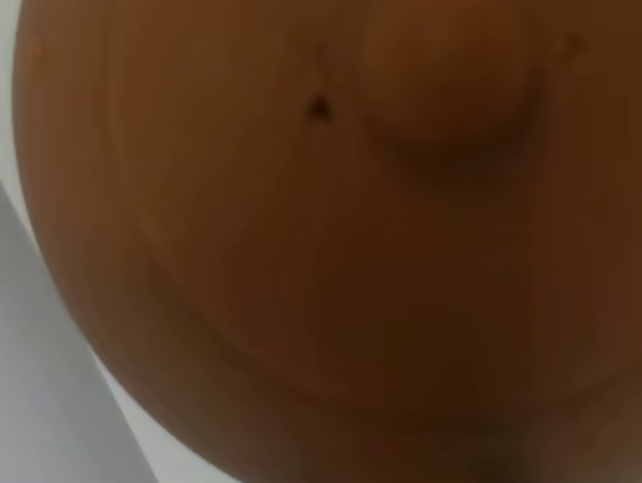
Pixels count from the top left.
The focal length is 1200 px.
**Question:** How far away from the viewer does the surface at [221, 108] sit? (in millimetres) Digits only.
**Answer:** 114

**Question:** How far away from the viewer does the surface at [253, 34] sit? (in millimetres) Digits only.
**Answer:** 113

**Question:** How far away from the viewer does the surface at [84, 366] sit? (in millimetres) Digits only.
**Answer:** 297

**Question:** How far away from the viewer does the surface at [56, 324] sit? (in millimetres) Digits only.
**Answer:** 295

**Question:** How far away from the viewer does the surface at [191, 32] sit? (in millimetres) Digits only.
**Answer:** 113

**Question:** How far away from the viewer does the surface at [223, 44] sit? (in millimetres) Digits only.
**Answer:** 113

